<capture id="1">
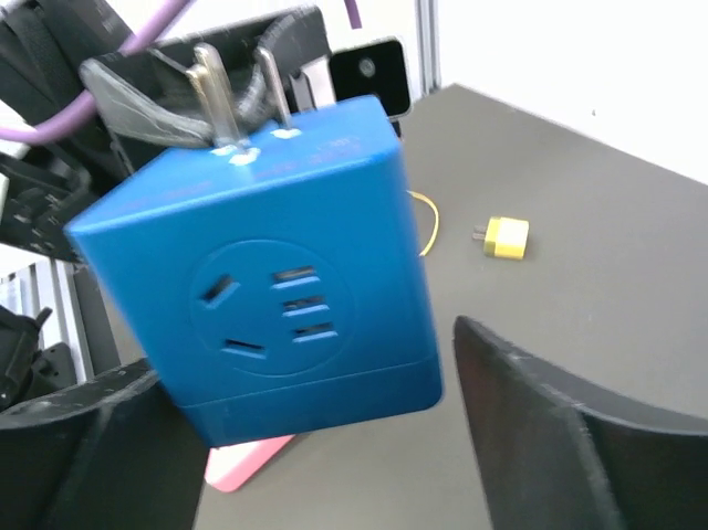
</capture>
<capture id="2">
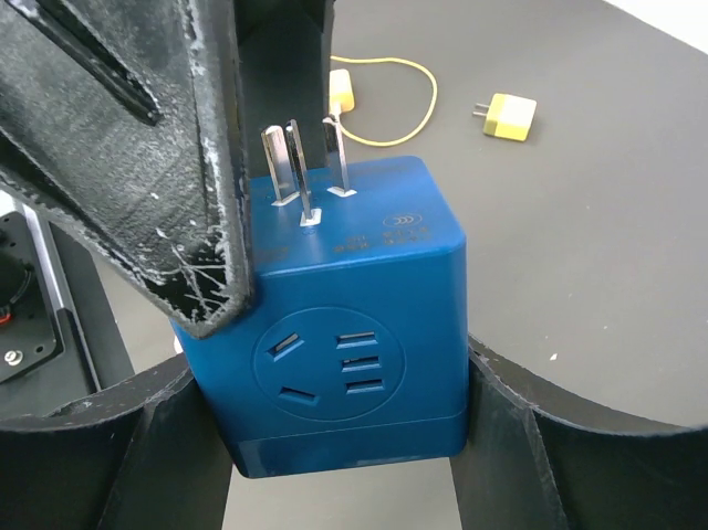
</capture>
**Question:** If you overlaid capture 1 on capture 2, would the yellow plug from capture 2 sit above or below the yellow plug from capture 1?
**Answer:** Above

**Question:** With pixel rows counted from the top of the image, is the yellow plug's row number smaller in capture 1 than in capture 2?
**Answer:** No

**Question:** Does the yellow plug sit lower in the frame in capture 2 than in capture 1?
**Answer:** No

